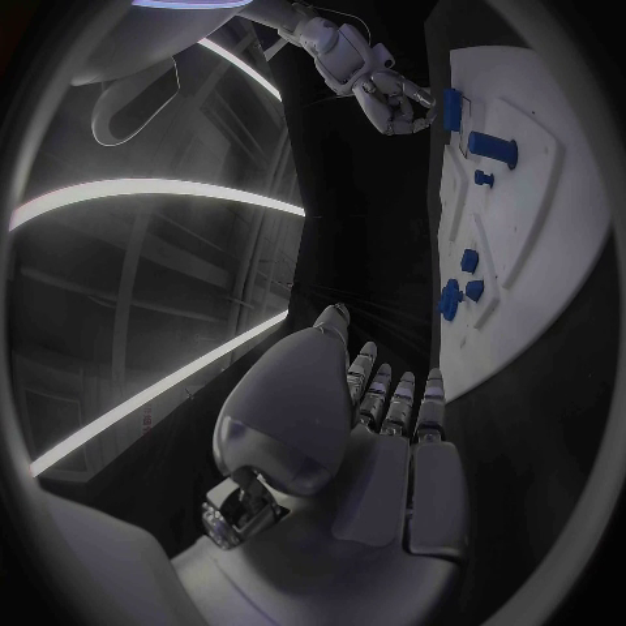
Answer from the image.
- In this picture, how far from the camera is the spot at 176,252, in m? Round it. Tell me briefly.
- The distance between the lens and the spot at 176,252 is 1.62m.
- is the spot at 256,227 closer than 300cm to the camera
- yep
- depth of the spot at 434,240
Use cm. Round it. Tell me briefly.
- The spot at 434,240 is at a depth of 44cm.
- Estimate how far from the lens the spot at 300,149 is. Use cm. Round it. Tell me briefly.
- The spot at 300,149 is at a depth of 128cm.
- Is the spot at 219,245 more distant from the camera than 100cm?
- yep
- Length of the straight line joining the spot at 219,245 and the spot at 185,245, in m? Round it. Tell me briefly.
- The spot at 219,245 and the spot at 185,245 sit about 0.48m from each other.
